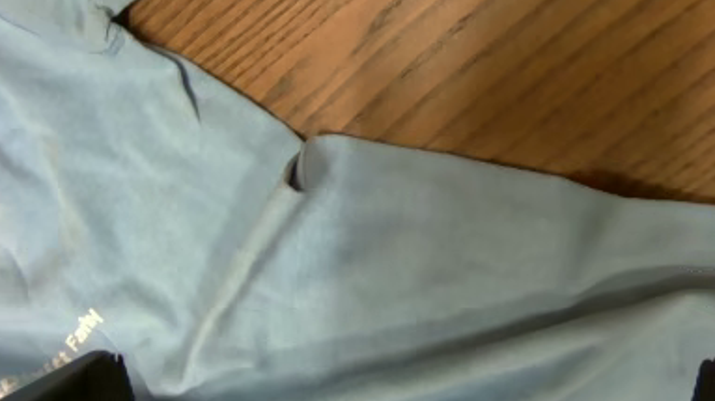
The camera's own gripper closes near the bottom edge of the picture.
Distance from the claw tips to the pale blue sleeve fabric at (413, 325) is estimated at 0.137 m.
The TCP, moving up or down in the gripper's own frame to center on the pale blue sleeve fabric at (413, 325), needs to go 0.080 m down.
